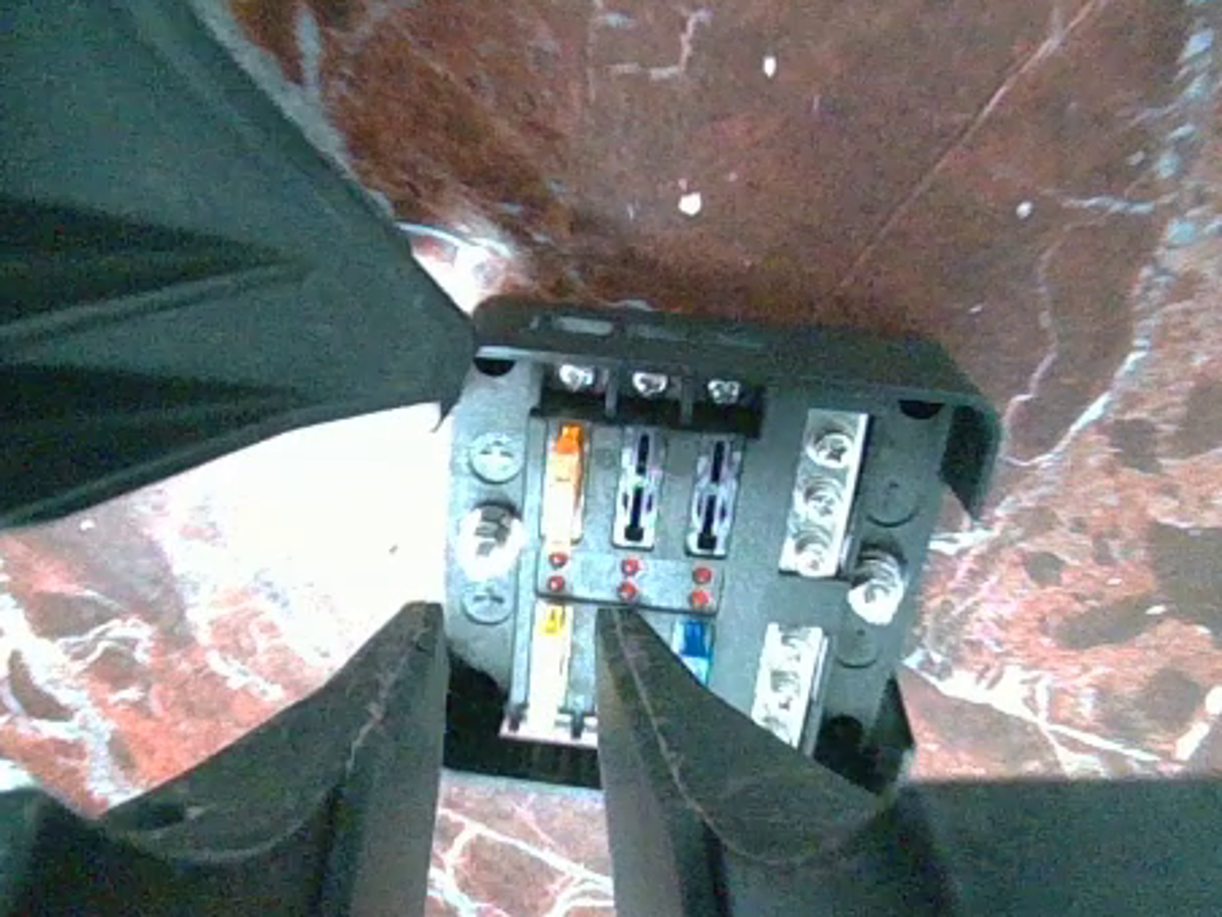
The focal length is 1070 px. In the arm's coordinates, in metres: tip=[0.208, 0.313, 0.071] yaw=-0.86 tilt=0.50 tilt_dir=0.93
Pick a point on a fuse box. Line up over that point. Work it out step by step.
Fuse box: pixel (731, 482)
Going straight down, the gripper lands at: (517, 520)
Gap right in the image ≈ 0.035 m
Gap up in the image ≈ 0.009 m
Image right, in the arm's axes = (cos(yaw), sin(yaw)) = (cos(-0.86), sin(-0.86)) = (0.652, -0.758)
Image up, in the arm's axes = (-sin(yaw), cos(yaw)) = (0.758, 0.652)
Move = gap right × image right + gap up × image up = 0.035 × (0.652, -0.758) + 0.009 × (0.758, 0.652) = (0.030, -0.021) m
Target = tip + move = (0.208, 0.313) + (0.030, -0.021) = (0.238, 0.292) m
Length of the move = √(0.030² + (-0.021)²) = 0.037 m
Lined up before moving (within 0.02 m)? 0.037 ≥ 0.02, so no
